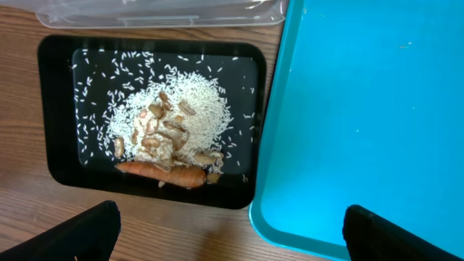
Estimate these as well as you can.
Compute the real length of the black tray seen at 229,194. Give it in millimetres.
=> 272
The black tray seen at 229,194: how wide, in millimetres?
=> 192
